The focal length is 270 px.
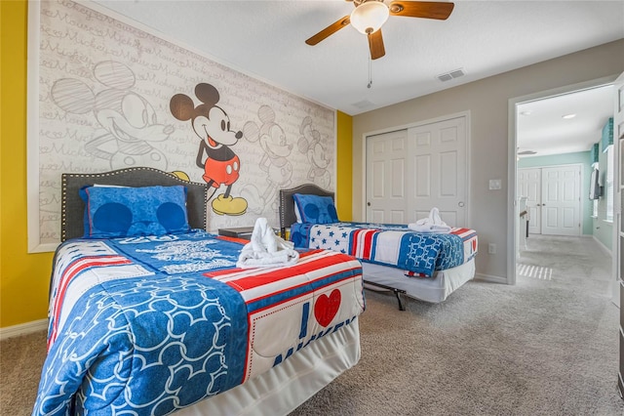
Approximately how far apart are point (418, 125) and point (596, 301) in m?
2.87

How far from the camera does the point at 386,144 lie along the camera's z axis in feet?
15.0

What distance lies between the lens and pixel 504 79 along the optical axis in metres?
3.33

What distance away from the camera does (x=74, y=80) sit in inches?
85.1

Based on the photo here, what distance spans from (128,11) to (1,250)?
7.06 feet

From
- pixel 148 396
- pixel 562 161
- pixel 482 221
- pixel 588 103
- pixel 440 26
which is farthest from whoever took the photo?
pixel 562 161

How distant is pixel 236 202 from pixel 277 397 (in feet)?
8.22

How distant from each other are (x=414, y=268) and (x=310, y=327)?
4.90 ft

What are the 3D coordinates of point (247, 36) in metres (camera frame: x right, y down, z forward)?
(-0.65, -1.71, 2.67)

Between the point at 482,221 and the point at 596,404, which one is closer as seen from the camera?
the point at 596,404

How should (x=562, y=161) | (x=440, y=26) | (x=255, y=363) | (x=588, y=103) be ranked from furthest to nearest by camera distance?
(x=562, y=161), (x=588, y=103), (x=440, y=26), (x=255, y=363)

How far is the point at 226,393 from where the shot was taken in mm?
880

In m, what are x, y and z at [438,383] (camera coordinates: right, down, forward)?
(0.68, 0.94, 1.43)

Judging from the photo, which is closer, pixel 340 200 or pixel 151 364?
pixel 151 364

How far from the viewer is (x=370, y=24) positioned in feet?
6.20

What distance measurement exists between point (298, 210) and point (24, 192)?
2.57m

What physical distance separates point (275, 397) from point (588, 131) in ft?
26.1

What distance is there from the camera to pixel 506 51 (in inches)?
113

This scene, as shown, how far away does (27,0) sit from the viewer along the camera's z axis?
6.46 feet

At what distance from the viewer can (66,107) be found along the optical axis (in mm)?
2129

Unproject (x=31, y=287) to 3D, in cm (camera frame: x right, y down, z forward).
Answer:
(-209, 59, 200)

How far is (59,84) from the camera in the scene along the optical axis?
210 centimetres

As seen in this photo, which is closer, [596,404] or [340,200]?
[596,404]
